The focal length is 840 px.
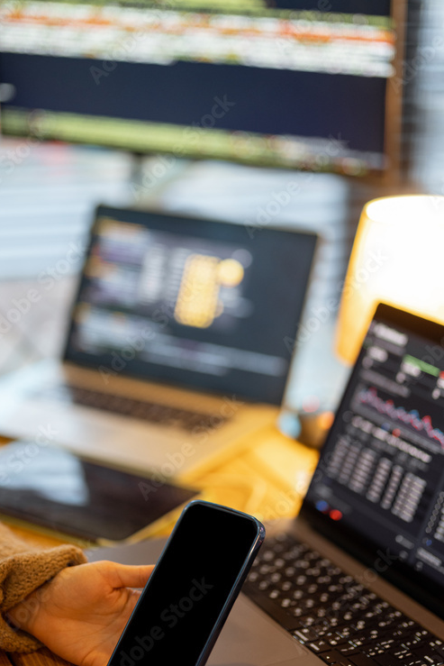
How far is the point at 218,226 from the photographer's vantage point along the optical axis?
4.60 feet

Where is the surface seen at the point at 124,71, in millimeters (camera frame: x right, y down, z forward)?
(-176, -471, 1523)

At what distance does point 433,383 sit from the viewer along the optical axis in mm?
897

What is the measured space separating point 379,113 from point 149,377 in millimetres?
567

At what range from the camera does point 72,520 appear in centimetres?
101

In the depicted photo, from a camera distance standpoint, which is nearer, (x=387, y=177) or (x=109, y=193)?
(x=387, y=177)

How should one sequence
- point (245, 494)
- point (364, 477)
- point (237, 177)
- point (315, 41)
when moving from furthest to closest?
1. point (237, 177)
2. point (315, 41)
3. point (245, 494)
4. point (364, 477)

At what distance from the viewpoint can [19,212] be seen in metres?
2.14

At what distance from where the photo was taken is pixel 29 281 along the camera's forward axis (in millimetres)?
2213

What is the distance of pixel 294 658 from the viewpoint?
0.76 m

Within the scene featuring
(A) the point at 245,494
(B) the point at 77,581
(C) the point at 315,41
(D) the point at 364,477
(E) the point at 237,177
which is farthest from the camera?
(E) the point at 237,177

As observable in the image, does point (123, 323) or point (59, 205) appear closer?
point (123, 323)

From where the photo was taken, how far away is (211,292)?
55.1 inches

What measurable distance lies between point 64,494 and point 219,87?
2.47 ft

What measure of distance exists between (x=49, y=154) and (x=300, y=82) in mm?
905

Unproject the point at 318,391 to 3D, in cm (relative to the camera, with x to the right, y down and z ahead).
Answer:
(20, 12, 172)

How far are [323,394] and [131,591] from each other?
2.89 ft

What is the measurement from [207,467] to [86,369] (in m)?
0.36

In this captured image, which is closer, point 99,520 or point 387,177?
point 99,520

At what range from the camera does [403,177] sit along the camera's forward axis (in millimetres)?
1724

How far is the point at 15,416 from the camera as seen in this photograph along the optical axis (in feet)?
4.23

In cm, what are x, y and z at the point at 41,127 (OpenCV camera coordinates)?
(-35, -40, 164)

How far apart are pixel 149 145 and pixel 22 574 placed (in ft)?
3.12
